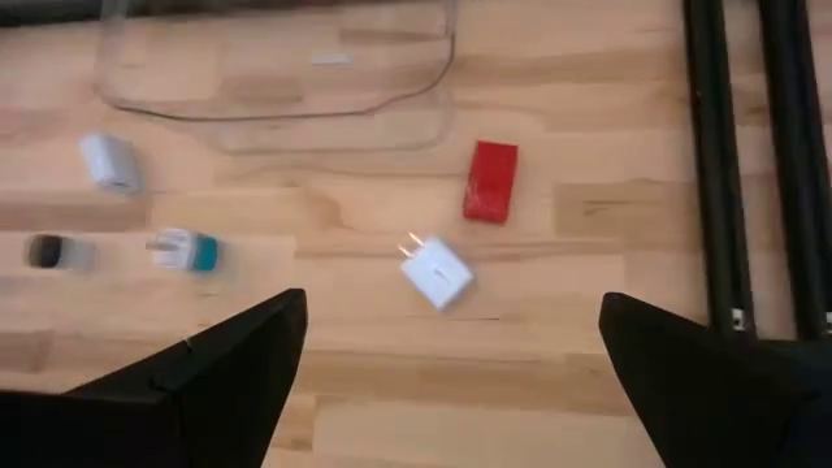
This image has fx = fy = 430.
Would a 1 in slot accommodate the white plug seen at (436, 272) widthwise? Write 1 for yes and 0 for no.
0
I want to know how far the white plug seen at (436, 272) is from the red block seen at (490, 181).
approximately 8.6 cm
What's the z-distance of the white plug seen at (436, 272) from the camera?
approximately 32.6 cm
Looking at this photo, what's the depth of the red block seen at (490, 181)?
approximately 34.1 cm
